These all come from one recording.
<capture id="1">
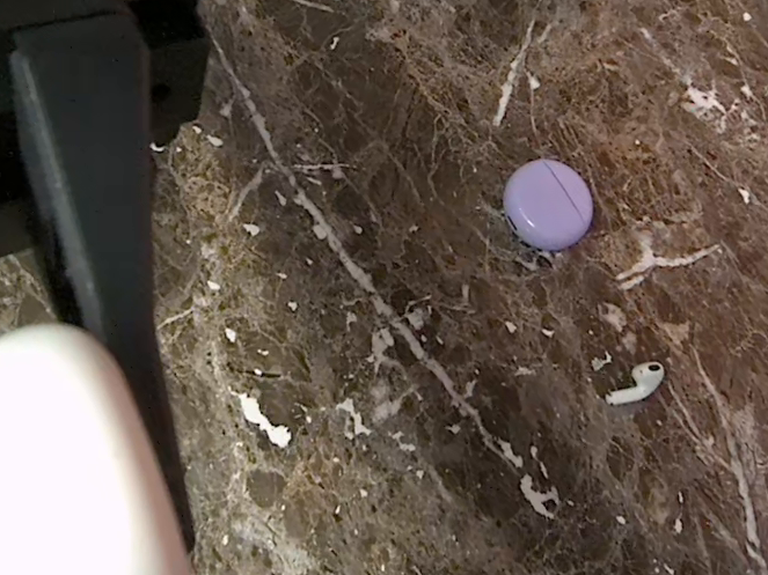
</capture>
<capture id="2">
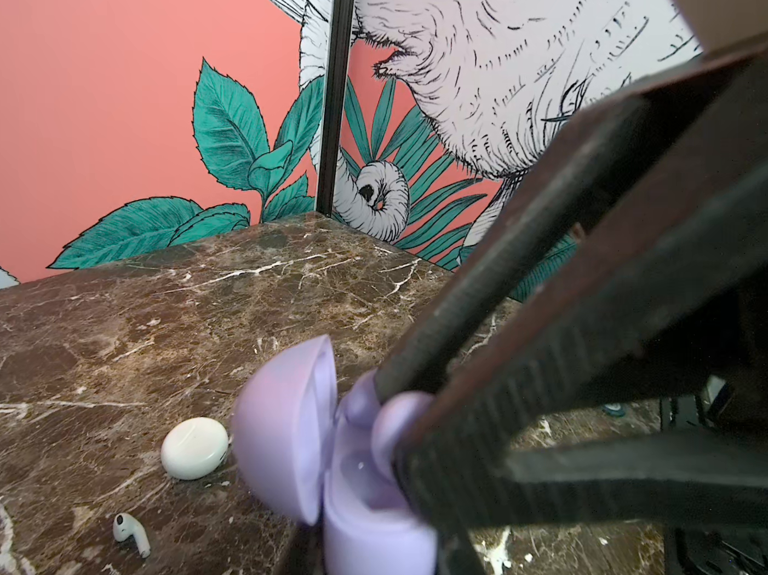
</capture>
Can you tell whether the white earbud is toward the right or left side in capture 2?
left
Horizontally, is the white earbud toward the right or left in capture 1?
right
